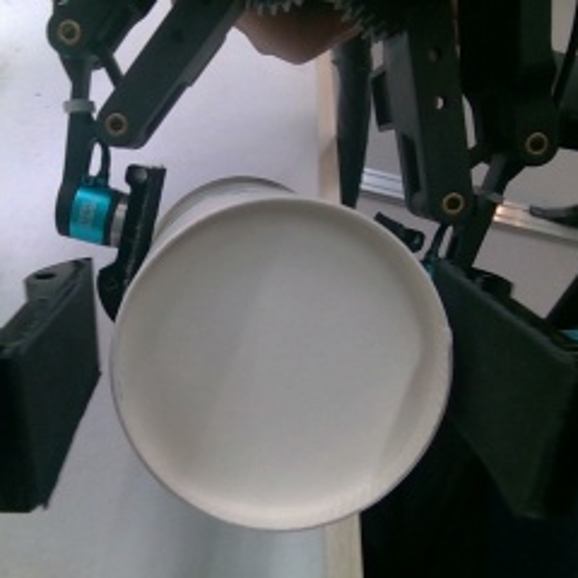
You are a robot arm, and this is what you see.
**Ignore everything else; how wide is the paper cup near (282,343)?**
I'd say 0.050 metres.

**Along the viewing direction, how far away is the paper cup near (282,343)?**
Its depth is about 0.077 metres.

